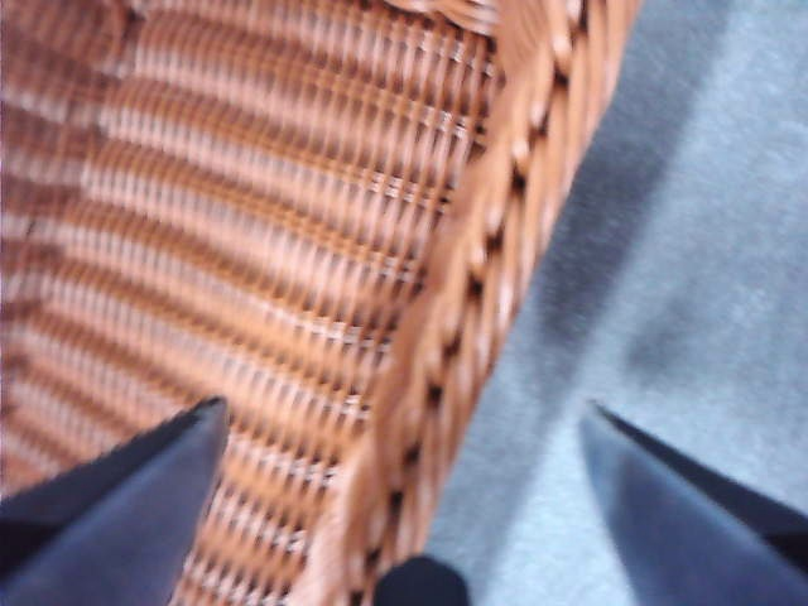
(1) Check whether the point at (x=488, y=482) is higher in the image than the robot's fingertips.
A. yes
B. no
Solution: B.
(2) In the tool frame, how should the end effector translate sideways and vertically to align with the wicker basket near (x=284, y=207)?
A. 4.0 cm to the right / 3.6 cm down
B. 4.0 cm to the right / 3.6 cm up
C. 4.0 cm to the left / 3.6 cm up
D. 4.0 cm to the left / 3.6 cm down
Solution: C.
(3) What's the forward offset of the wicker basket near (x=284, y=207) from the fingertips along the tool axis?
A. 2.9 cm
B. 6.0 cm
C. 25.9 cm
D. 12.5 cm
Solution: B.
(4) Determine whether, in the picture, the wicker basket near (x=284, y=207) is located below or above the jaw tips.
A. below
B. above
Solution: B.
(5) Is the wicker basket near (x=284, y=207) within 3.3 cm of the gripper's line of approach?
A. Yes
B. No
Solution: B.
